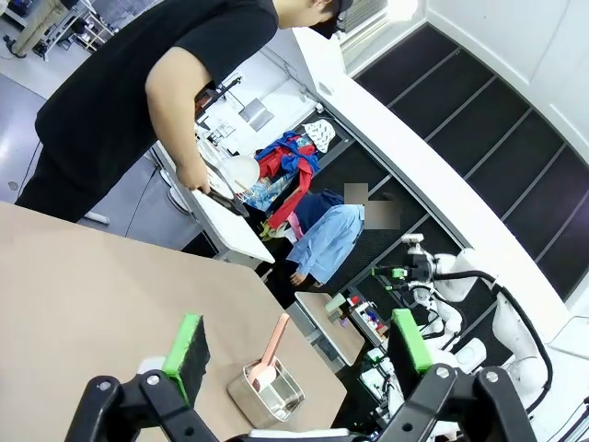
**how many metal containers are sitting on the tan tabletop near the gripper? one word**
One

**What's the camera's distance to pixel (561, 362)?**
Around 2.48 metres.

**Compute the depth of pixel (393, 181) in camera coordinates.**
Around 4.39 metres.

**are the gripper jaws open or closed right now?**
The gripper jaws are open.

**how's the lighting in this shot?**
Bright indoor lighting

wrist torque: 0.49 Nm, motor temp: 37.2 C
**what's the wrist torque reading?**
The wrist torque reads 0.49 Nm.

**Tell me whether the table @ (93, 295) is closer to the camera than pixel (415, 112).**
Yes.

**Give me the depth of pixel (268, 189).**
Around 2.49 metres.

